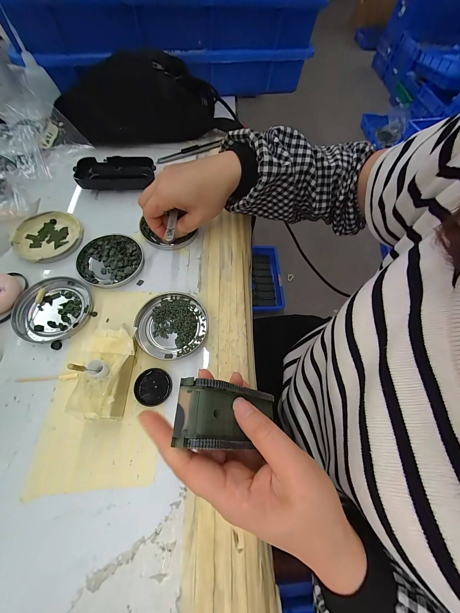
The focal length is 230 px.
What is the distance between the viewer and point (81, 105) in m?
0.383

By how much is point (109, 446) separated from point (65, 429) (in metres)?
0.045

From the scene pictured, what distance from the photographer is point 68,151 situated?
0.380m

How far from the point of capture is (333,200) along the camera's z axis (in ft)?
1.102

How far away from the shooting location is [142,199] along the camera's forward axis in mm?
289

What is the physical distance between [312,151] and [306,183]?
0.035 metres

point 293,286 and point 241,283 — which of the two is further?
point 293,286

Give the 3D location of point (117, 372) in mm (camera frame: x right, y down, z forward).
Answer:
(-102, 60, 212)

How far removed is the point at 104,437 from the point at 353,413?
0.220 meters

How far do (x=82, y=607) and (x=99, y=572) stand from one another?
0.019m

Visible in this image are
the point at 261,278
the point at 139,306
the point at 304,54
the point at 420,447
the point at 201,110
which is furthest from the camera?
the point at 261,278

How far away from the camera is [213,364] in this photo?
0.254m

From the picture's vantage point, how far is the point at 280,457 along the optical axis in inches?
5.98

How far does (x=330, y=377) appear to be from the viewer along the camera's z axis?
221 mm

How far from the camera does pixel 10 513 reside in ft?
0.624

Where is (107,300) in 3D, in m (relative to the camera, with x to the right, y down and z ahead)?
(-0.146, -0.007, 0.278)

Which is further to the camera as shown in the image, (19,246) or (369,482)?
(19,246)

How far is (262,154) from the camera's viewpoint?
245 mm

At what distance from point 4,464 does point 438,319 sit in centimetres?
36.2

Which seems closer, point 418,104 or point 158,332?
point 158,332

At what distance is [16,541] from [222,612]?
0.547 feet

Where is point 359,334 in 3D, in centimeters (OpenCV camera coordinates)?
(10.7, 2.3, 19.4)

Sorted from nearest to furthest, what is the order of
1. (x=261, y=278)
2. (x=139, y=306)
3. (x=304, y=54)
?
(x=139, y=306), (x=304, y=54), (x=261, y=278)
